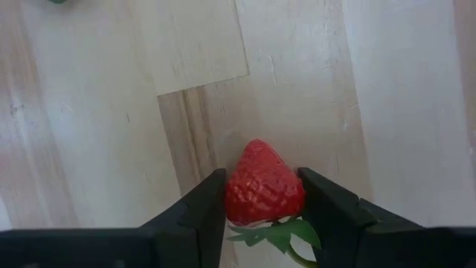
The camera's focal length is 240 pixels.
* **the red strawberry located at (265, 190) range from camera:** 3 in
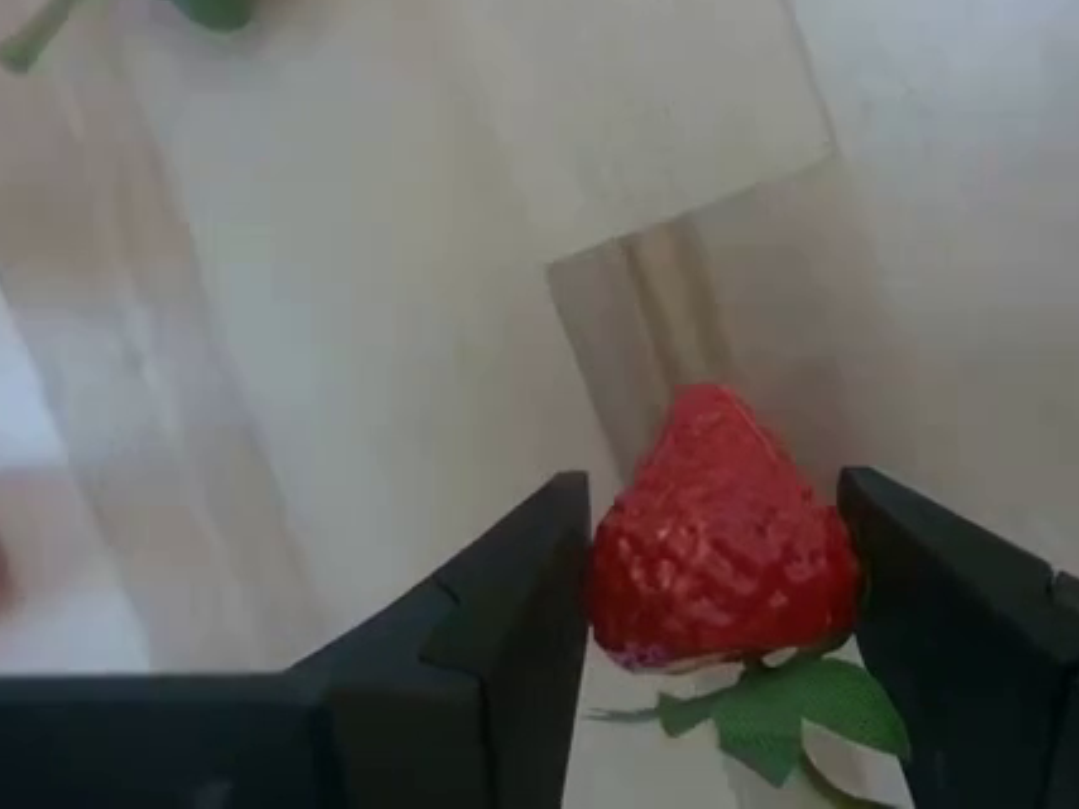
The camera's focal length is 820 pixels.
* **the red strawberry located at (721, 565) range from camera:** 4 in
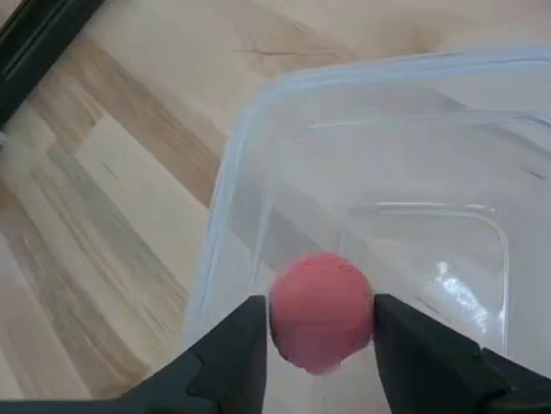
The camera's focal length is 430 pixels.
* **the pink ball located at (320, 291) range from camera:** 4 in
